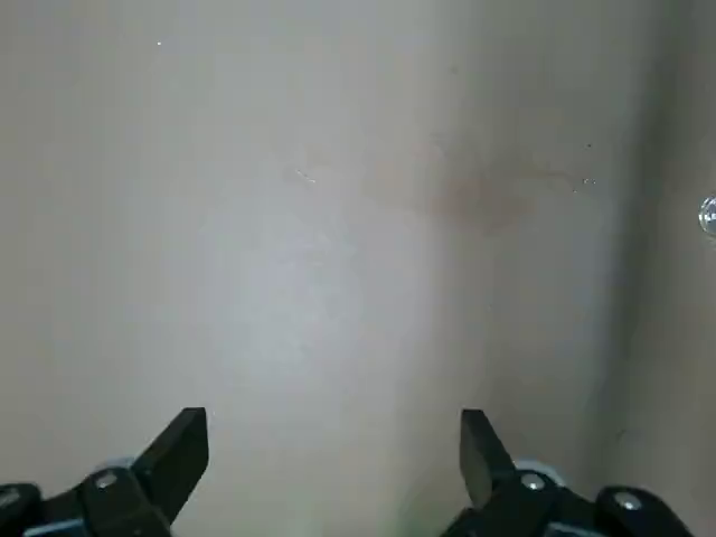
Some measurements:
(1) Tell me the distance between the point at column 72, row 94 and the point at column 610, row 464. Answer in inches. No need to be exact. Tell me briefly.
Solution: Looks like 35 inches.
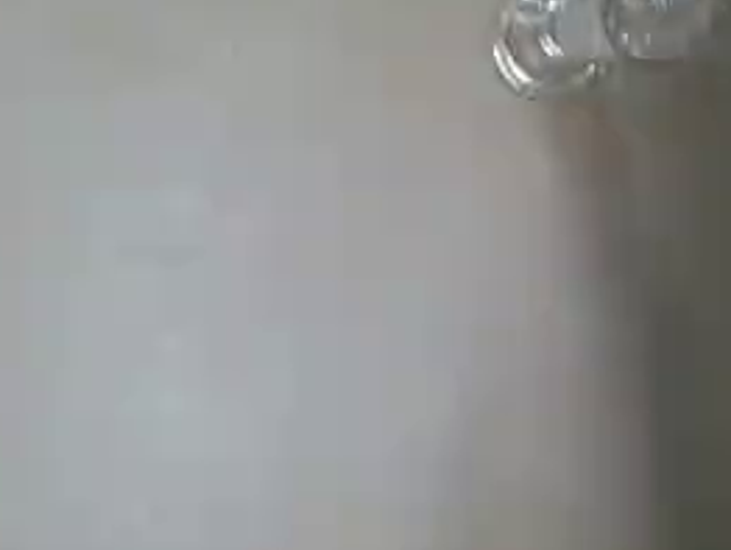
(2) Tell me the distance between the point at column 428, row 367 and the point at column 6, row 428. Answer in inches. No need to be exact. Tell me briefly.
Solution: Looks like 9 inches.
